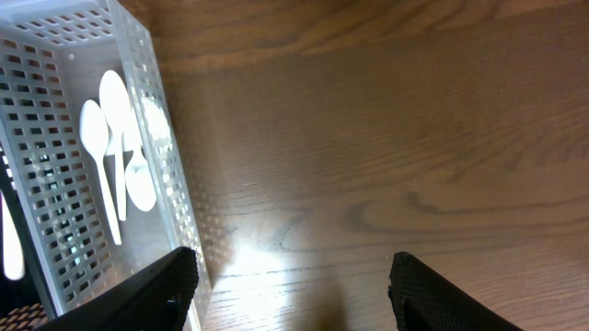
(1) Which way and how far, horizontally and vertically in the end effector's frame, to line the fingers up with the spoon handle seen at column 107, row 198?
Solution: left: 21.5 cm / down: 10.7 cm
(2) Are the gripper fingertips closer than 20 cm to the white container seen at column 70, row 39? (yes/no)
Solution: no
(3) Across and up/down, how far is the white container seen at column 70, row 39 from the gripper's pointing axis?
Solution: left: 23.4 cm / up: 6.1 cm
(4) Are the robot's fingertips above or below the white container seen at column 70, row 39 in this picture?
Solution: below
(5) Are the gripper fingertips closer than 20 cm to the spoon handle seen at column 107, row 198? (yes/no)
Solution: no
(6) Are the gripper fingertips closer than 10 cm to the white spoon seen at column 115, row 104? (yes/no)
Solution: no
